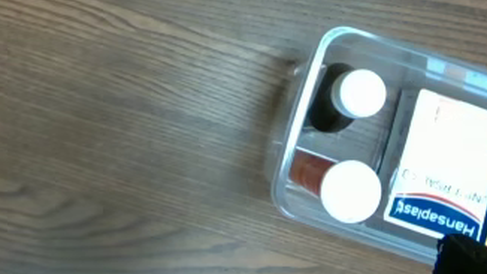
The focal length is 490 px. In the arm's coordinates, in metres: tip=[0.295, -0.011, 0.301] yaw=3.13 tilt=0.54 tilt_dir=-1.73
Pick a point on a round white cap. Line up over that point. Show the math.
Round white cap: pixel (350, 192)
Spot straight below the gripper: (166, 149)
Gap right in the image ≈ 0.100 m
Gap up in the image ≈ -0.015 m
Image right, in the arm's axes = (cos(yaw), sin(yaw)) = (cos(3.13), sin(3.13)) = (-1.000, 0.012)
Image up, in the arm's axes = (-sin(yaw), cos(yaw)) = (-0.012, -1.000)
Move = gap right · image right + gap up · image up = 0.100 · (-1.000, 0.012) + (-0.015) · (-0.012, -1.000) = (-0.100, 0.016) m
Goal = tip + move = (0.295, -0.011) + (-0.100, 0.016) = (0.195, 0.005) m
Length of the move = √((-0.100)² + 0.016²) = 0.101 m
Already lined up (within 0.02 m)? 0.101 ≥ 0.02, so no
